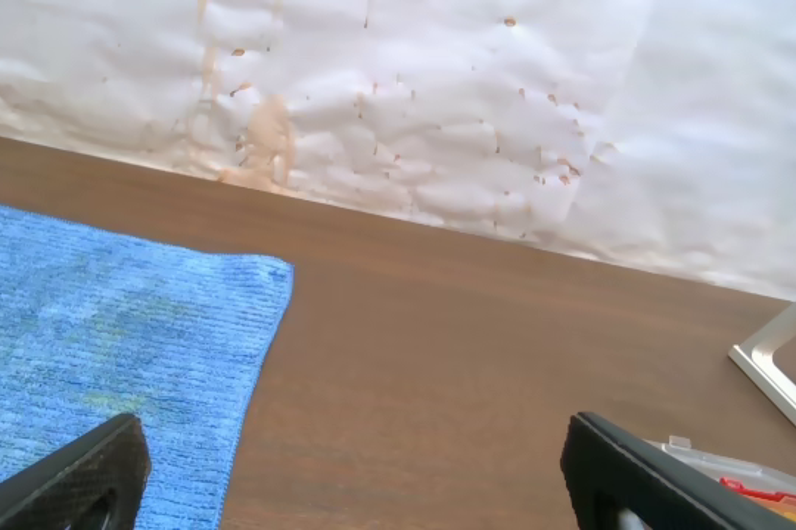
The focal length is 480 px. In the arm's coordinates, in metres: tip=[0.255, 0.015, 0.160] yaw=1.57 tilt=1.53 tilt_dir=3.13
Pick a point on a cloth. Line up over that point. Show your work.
Cloth: at (44, 354)
Where the gripper would land: below the image
Offset right in the image ≈ -0.181 m
Offset up in the image ≈ 0.170 m
Image right, in the arm's axes = (cos(yaw), sin(yaw)) = (cos(1.57), sin(1.57)) = (0.001, 1.000)
Image up, in the arm's axes = (-sin(yaw), cos(yaw)) = (-1.000, 0.001)
Move = offset right × image right + offset up × image up = -0.181 × (0.001, 1.000) + 0.170 × (-1.000, 0.001) = (-0.170, -0.181) m
Goal = tip + move = (0.255, 0.015) + (-0.170, -0.181) = (0.085, -0.166) m
Distance to move = √((-0.170)² + (-0.181)²) = 0.248 m
Lined up already (within 0.02 m)? 0.248 ≥ 0.02, so no
